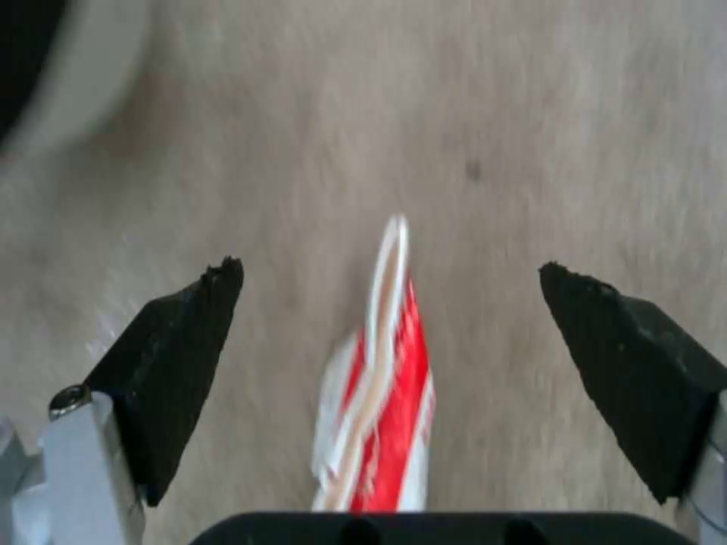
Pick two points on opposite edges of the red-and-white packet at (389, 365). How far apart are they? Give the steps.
Physical span ≈ 7.1 cm
Edges: (331, 360), (430, 370)
Span in the image = √((430 - 331)² + (370 - 360)²) = 100 px
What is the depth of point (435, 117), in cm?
30.7
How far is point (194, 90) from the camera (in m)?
0.330
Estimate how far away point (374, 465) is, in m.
0.236
